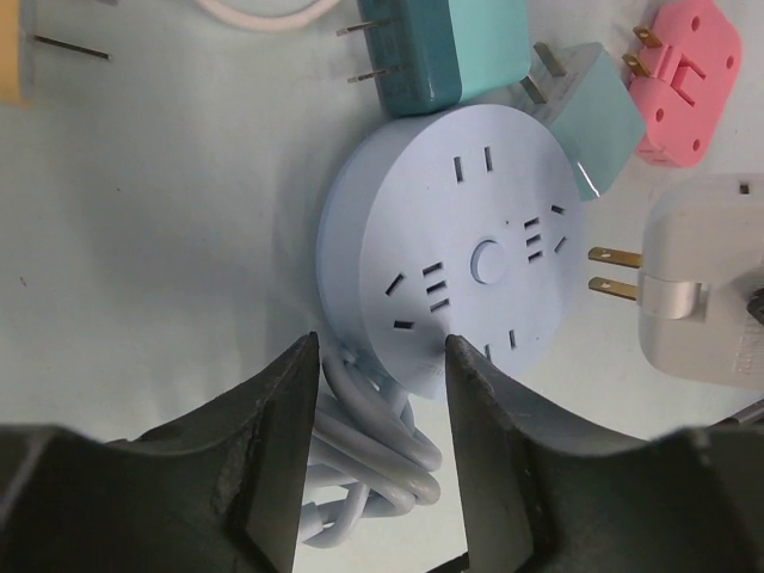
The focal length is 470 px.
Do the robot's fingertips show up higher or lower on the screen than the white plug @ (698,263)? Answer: lower
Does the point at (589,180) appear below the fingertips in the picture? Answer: no
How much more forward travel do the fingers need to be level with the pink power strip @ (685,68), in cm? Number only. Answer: 12.5
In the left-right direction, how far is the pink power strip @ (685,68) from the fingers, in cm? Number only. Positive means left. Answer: -13.6
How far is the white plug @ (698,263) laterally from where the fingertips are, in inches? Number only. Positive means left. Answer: -3.4
